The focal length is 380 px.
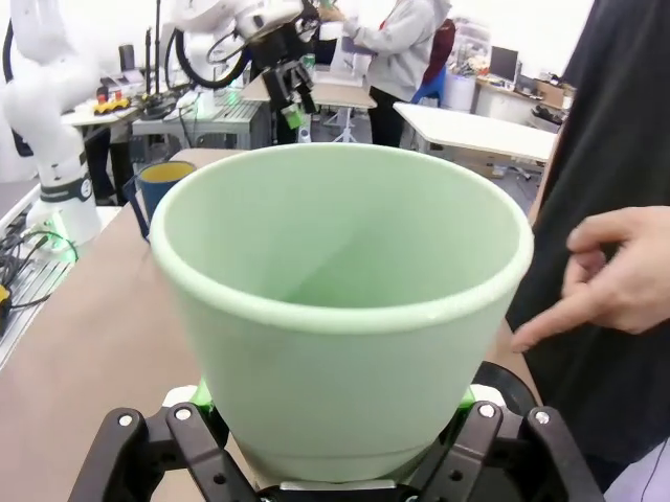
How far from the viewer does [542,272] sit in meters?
0.419

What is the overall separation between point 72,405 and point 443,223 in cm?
37.3

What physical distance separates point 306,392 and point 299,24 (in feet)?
2.003

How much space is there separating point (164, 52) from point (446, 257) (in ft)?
7.710

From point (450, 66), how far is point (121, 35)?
141.03 inches

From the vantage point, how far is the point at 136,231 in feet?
1.779

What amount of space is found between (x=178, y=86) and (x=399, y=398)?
7.304ft

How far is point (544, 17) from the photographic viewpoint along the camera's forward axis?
11.015 ft

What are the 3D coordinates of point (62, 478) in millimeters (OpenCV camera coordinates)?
(-237, 189, 225)

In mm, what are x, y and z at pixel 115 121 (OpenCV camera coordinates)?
(-1050, -656, 1509)

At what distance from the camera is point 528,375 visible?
1.250ft

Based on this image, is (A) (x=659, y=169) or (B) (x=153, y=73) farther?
(B) (x=153, y=73)

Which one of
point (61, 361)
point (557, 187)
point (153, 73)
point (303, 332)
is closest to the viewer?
point (303, 332)

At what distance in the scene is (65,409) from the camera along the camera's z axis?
0.282 metres

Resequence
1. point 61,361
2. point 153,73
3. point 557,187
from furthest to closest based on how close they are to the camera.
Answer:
point 153,73, point 557,187, point 61,361

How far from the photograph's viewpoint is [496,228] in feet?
0.290

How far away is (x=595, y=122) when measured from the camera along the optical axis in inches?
12.76

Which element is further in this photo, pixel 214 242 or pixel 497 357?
pixel 497 357

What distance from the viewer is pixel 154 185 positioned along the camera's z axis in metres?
0.423

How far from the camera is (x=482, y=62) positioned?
3739 millimetres

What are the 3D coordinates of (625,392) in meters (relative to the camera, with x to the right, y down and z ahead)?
(0.275, 0.127, 0.270)

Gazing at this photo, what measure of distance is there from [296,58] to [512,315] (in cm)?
51.2

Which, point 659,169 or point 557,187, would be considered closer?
point 659,169
